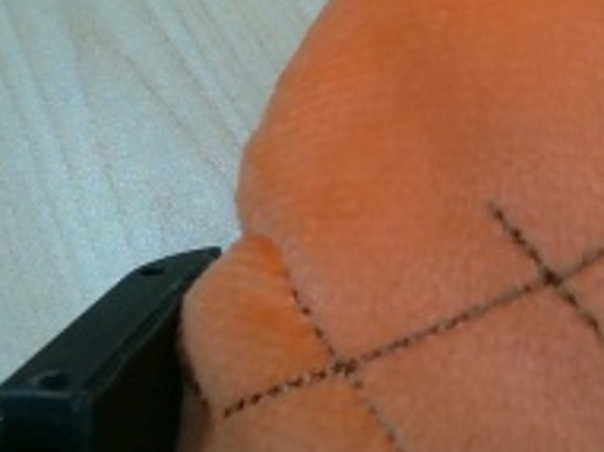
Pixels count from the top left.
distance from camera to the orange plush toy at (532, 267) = 0.06 m
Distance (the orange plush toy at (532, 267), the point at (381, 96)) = 0.02 m
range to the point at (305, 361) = 0.06 m
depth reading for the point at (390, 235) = 0.06 m
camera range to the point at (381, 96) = 0.07 m
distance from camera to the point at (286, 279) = 0.07 m
